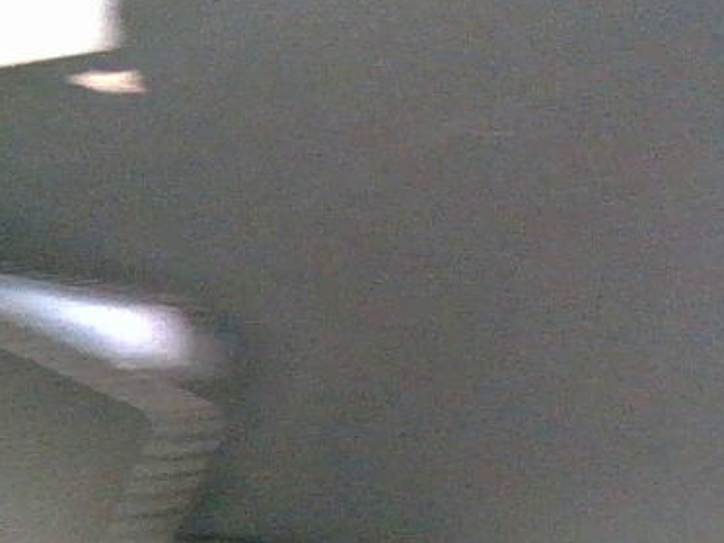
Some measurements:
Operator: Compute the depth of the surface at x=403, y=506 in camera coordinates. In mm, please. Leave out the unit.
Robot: 126
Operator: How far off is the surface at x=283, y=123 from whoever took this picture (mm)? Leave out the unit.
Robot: 136
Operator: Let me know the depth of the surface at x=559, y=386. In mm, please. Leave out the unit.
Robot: 133
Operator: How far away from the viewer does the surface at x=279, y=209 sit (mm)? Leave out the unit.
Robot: 133
